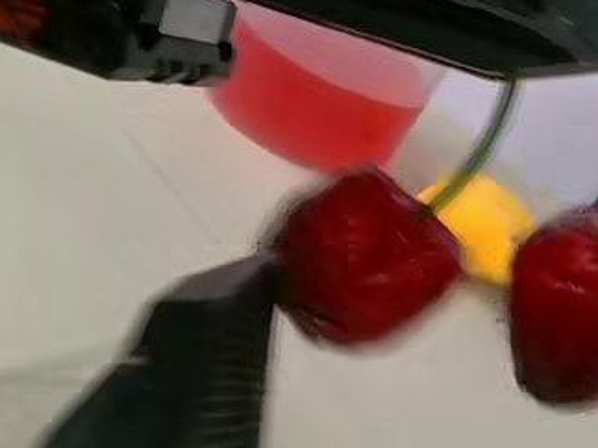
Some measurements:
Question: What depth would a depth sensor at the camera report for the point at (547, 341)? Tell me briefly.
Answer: Its depth is about 88 millimetres.

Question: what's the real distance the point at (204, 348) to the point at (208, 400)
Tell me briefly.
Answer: Roughly 6 millimetres.

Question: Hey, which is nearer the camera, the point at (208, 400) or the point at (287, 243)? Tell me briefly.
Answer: The point at (208, 400) is closer.

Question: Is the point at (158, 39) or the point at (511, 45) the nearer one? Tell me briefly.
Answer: It looks like the point at (511, 45) is nearer.

